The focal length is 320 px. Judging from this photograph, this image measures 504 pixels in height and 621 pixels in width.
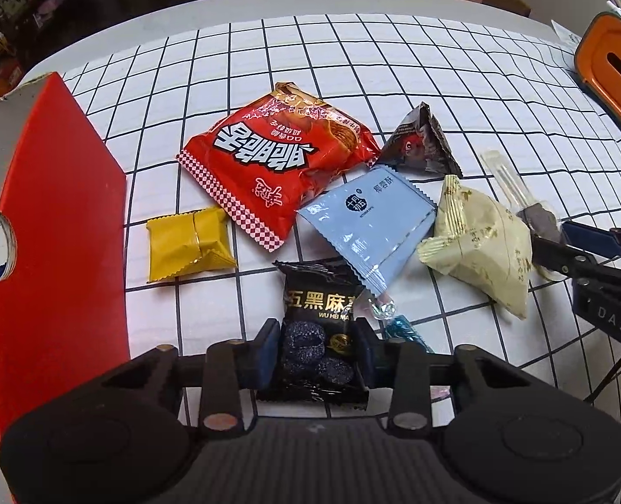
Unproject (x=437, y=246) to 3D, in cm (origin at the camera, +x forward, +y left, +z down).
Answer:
(17.2, -7.1, -0.3)

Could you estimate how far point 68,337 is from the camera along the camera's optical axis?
112 mm

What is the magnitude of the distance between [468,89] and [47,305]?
0.366m

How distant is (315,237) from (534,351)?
6.53 inches

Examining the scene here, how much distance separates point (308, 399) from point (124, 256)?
0.489ft

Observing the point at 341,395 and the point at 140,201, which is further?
the point at 140,201

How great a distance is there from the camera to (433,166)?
0.209 metres

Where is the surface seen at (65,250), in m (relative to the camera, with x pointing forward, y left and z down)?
(0.124, 0.118, -0.001)

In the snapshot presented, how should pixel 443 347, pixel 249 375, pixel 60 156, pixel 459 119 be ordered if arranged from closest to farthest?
pixel 249 375
pixel 60 156
pixel 443 347
pixel 459 119

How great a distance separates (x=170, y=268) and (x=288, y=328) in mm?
75

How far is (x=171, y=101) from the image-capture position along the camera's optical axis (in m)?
0.249

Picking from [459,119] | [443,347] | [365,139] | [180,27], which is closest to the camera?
[443,347]

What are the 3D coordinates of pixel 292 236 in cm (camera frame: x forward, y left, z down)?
(19.8, 1.1, -1.0)

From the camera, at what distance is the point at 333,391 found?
0.135m

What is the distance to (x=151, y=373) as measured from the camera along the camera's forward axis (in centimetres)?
8.3

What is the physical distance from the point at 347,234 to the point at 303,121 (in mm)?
86

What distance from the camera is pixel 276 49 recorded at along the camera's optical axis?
0.281 metres

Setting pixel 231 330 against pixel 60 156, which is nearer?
pixel 60 156

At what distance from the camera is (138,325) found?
0.174m

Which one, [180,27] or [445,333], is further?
[180,27]

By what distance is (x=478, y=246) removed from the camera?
15.9 centimetres

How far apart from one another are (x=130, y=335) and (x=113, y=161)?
4.69 inches

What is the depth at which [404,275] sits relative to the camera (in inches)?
7.47
